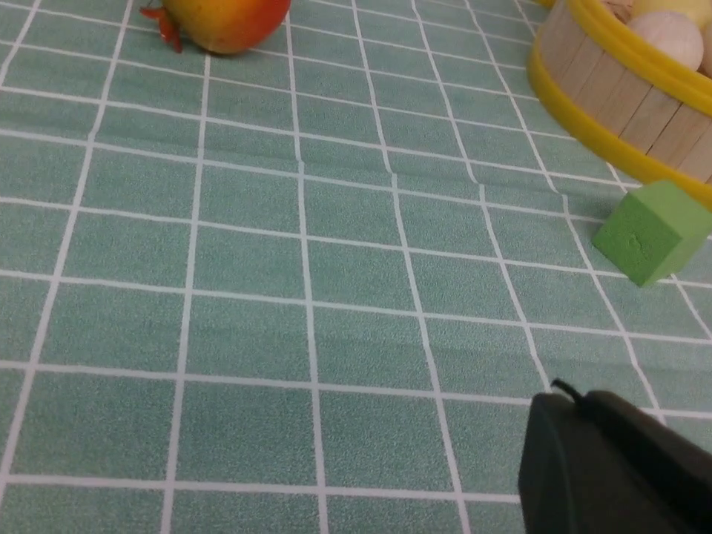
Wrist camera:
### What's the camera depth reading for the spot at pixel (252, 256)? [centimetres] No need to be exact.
Roughly 27 cm from the viewpoint.

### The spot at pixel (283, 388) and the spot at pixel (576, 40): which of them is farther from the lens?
The spot at pixel (576, 40) is more distant.

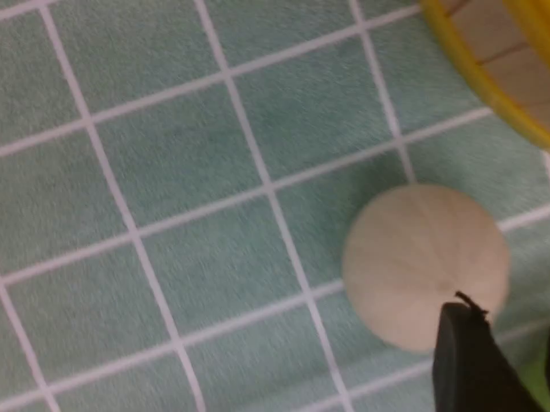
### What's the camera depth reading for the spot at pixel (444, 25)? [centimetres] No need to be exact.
Roughly 15 cm from the viewpoint.

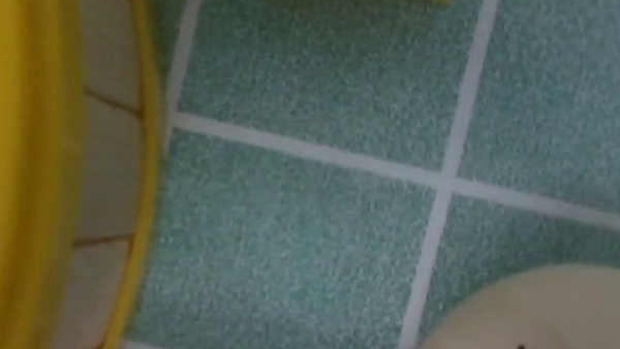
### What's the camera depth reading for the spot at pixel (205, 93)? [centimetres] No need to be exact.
Roughly 16 cm from the viewpoint.

